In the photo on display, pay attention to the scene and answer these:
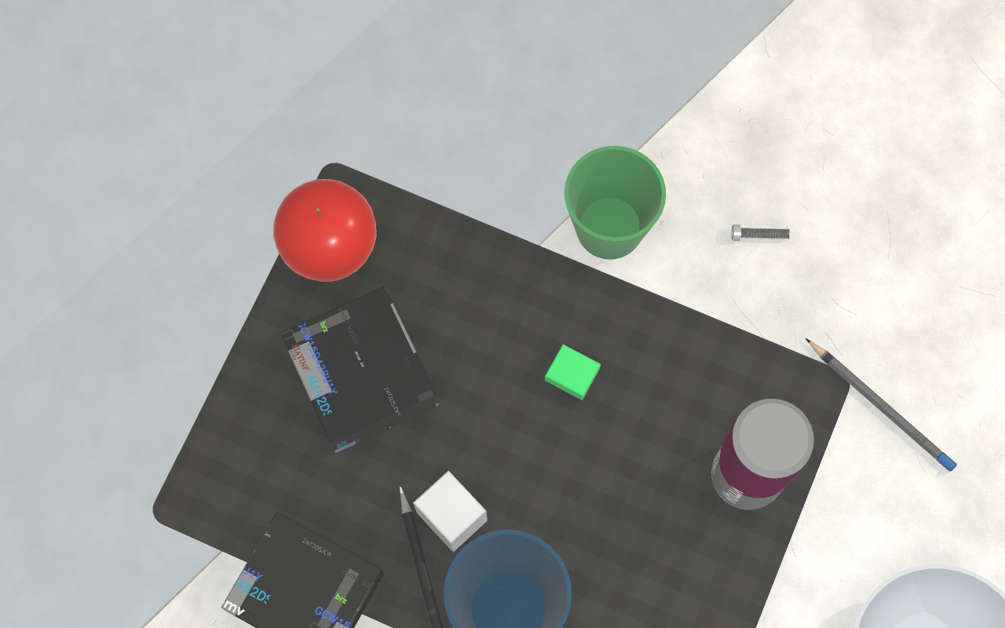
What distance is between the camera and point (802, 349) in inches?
48.58

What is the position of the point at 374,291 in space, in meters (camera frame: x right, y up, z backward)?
(-0.094, 0.016, -1.210)

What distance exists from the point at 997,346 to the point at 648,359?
0.261m

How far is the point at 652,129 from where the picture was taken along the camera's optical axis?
213.2 cm

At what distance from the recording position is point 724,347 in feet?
4.045

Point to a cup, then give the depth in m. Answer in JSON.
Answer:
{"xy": [614, 199], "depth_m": 1.264}

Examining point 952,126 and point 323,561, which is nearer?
point 323,561

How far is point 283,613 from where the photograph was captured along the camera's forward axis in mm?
1153

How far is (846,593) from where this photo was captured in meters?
1.184

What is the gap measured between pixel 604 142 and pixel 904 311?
92.8cm

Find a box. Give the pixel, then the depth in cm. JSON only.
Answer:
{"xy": [301, 581], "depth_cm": 115.9}

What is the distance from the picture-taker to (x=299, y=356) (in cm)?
119.7

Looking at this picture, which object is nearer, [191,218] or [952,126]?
[952,126]

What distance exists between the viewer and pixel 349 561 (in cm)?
116.2

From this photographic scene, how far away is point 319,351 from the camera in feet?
3.930

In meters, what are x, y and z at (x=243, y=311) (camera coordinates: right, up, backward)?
(-0.325, 0.003, -2.069)

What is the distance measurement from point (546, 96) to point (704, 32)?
22.6cm

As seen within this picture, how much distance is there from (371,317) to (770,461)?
0.314 metres

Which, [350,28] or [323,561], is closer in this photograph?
[323,561]
